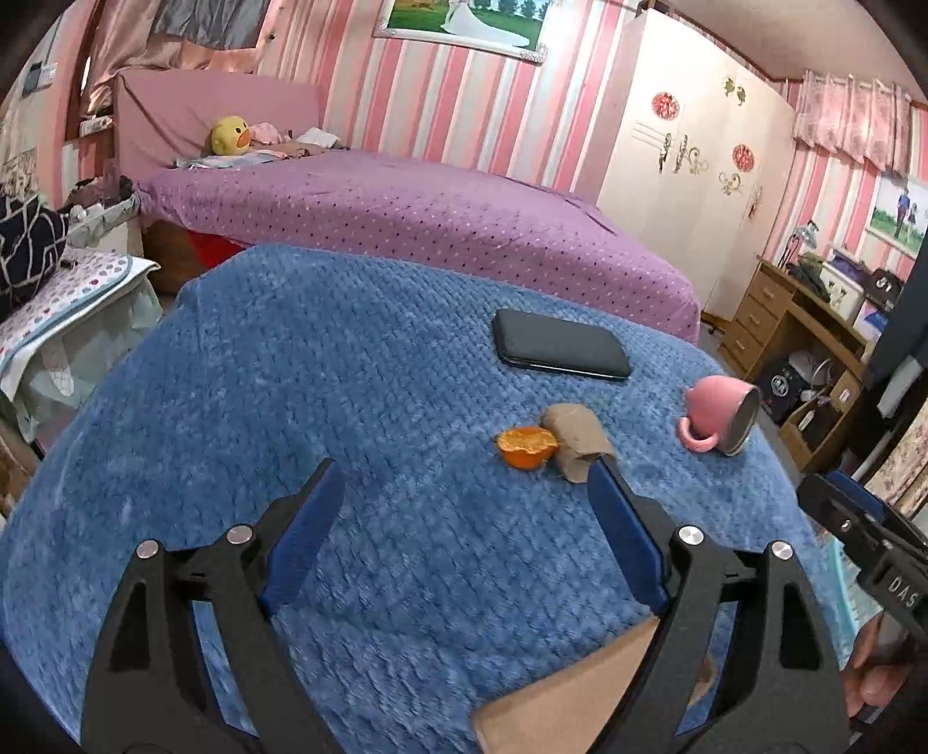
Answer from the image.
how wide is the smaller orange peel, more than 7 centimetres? No.
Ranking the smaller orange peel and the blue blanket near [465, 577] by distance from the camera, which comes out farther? smaller orange peel
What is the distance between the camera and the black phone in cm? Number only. 35.2
